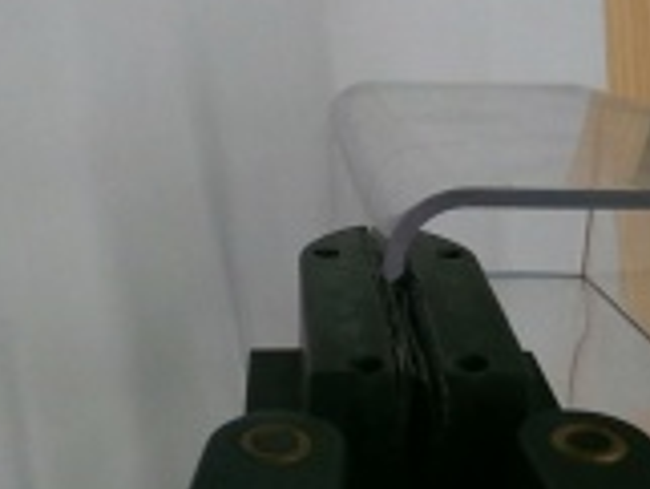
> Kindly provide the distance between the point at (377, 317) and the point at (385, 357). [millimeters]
approx. 9mm
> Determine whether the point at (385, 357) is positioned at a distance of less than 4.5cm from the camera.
no
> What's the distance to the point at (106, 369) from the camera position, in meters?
approx. 0.198m
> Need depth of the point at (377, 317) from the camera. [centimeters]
approx. 9.1cm
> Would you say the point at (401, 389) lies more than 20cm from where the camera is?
no
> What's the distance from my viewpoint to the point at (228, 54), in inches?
approx. 8.6in
